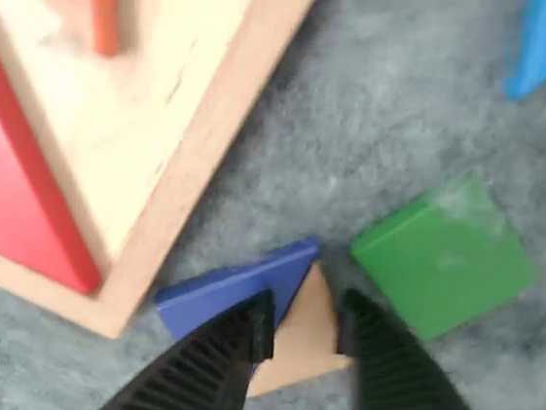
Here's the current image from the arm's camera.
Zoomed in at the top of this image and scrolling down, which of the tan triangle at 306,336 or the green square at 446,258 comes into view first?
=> the green square
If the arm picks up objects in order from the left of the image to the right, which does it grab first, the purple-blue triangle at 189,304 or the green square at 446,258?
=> the purple-blue triangle
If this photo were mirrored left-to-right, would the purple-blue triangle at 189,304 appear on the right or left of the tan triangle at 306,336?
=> right
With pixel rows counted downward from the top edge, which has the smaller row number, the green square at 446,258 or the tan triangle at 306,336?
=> the green square
